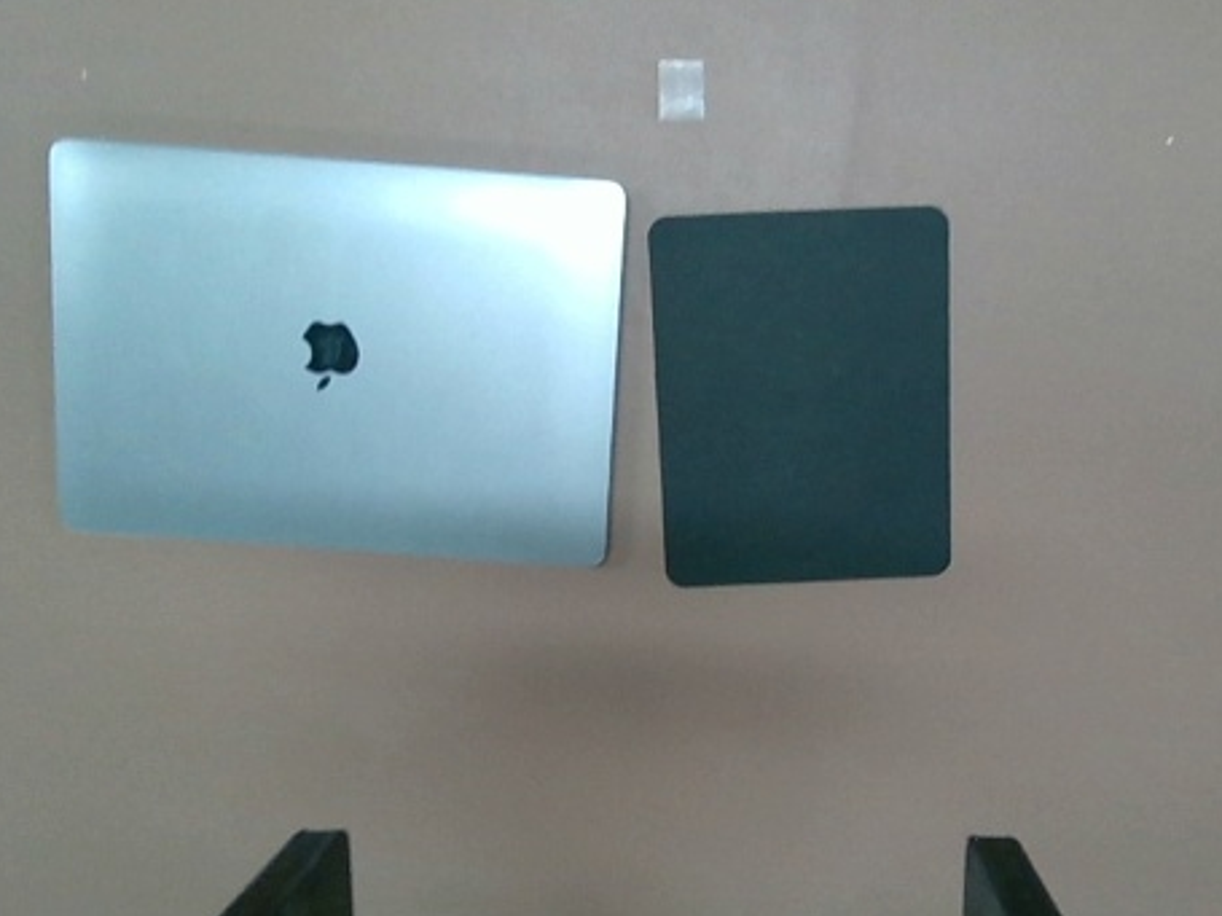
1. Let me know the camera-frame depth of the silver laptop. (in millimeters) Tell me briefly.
It's roughly 561 millimeters from the lens.
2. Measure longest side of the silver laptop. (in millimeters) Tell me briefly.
Approximately 304 millimeters.
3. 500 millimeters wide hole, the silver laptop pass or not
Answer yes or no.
yes
